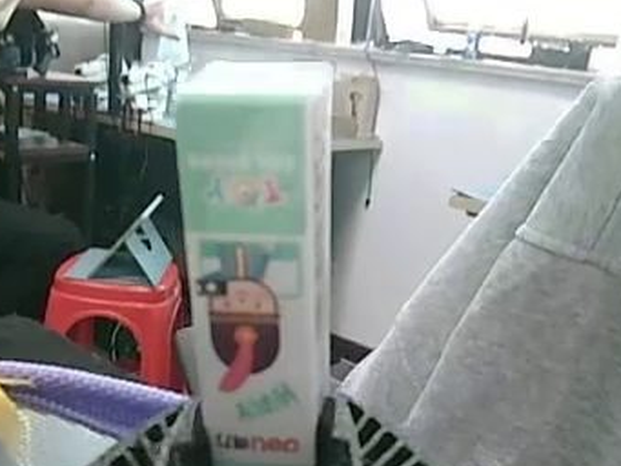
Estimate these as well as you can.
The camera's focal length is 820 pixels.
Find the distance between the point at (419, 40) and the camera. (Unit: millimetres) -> Its depth is about 2647 millimetres.
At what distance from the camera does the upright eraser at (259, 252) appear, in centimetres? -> 11.2 centimetres.
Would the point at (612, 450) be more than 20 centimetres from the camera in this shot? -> yes
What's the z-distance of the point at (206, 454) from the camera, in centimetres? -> Close to 12.2 centimetres.
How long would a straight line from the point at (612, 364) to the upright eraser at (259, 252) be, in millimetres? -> About 341 millimetres, straight-line.
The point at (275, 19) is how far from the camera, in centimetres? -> Close to 304.6 centimetres.
